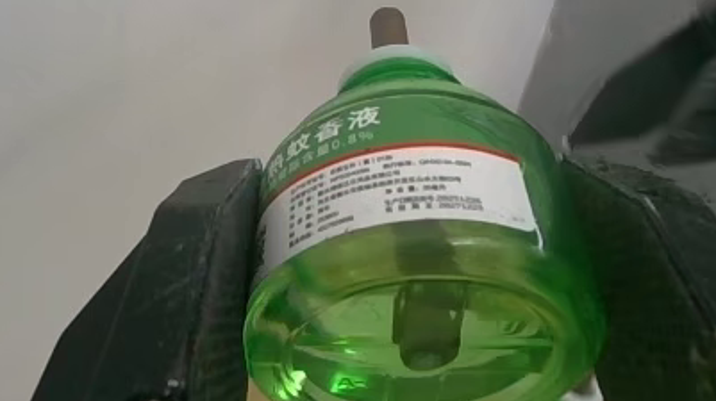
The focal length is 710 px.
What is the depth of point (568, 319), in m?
0.08
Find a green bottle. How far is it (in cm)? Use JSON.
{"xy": [422, 298], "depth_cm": 7.5}
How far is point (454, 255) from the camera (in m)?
0.07
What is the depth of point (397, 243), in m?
0.07
